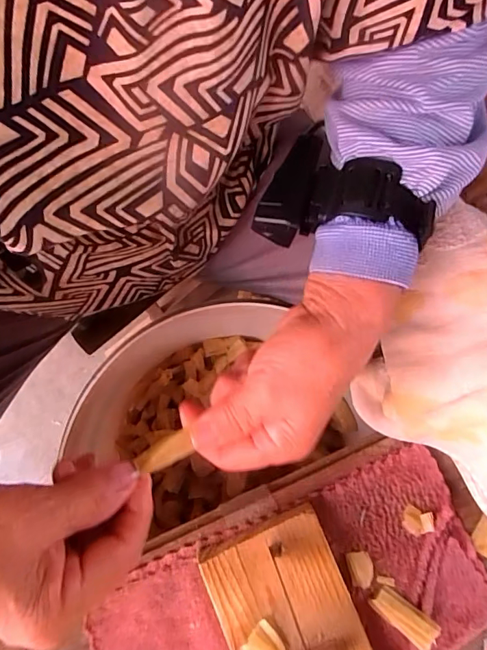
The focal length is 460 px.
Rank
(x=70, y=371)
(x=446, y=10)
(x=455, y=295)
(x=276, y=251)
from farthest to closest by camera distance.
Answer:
1. (x=70, y=371)
2. (x=276, y=251)
3. (x=455, y=295)
4. (x=446, y=10)

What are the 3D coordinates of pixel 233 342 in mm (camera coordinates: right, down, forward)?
(-12, 20, 543)

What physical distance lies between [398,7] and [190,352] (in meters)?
0.397

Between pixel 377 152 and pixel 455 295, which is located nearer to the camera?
pixel 377 152

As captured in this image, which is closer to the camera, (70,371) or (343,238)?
(343,238)

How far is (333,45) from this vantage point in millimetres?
258

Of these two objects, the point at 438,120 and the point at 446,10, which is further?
the point at 438,120

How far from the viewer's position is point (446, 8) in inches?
8.94

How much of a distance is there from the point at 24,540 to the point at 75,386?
18.82 inches

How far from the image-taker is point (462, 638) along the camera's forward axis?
1.138ft

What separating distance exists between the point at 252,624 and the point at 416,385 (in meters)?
0.198

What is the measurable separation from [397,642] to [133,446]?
0.311 m

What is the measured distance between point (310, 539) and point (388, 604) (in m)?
0.075

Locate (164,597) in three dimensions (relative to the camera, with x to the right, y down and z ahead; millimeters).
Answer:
(-57, 194, 338)

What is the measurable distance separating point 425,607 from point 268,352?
24.3 cm

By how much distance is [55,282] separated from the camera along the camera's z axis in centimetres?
32.8

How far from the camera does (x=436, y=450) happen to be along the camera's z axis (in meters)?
0.366

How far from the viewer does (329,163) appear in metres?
0.303

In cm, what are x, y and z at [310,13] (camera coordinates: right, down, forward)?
(3.3, -15.3, 22.0)

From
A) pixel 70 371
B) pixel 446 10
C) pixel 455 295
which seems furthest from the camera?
pixel 70 371

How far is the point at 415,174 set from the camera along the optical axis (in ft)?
0.839

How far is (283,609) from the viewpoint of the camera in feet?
1.076

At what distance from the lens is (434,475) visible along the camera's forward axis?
36.3 cm
